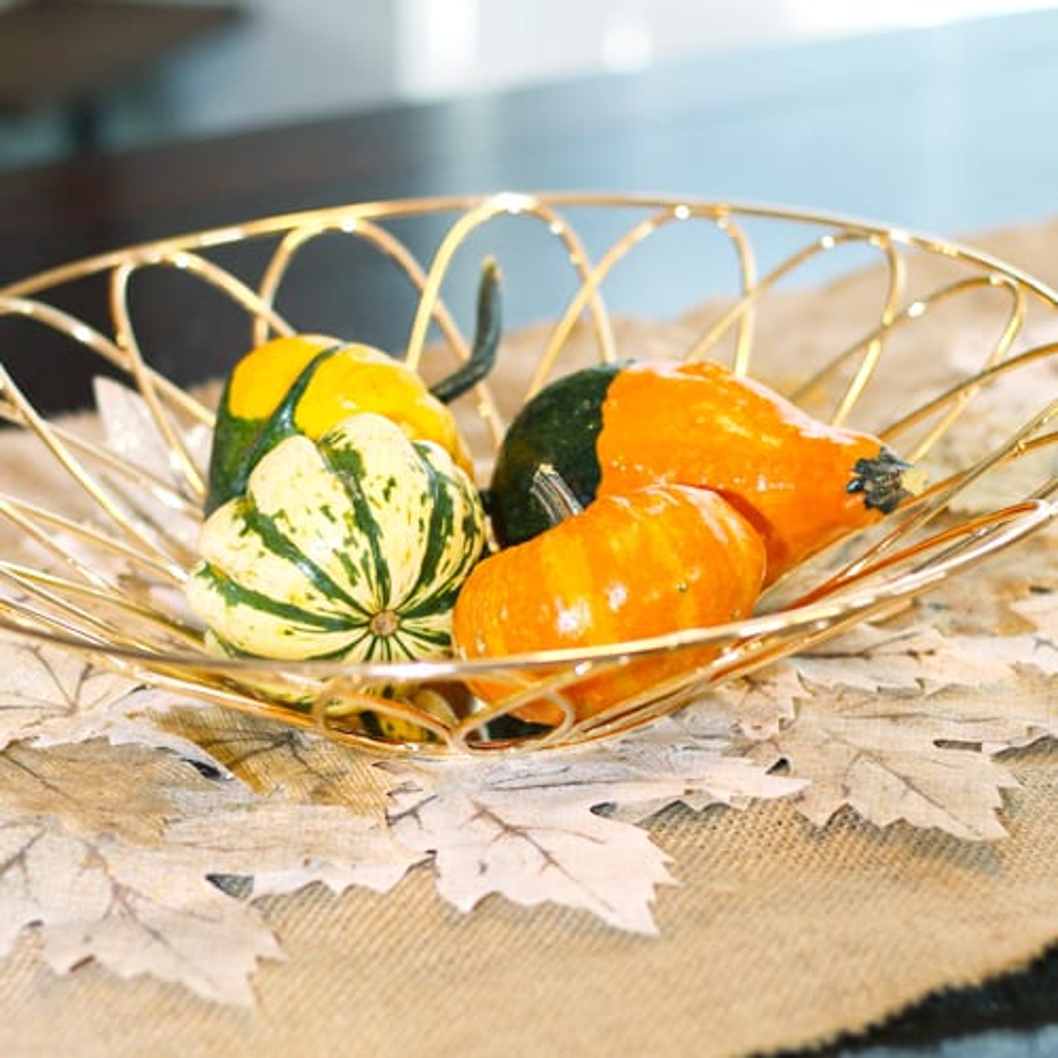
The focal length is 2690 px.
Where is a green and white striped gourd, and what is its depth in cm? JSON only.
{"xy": [341, 549], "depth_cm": 70.2}
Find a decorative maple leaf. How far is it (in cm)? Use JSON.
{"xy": [566, 824], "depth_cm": 69.6}
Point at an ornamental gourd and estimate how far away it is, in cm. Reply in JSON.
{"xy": [697, 453], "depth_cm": 75.7}
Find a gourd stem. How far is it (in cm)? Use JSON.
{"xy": [481, 339], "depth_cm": 86.2}
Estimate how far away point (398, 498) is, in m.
0.711
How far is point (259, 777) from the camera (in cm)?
73.5
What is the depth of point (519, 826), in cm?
69.5
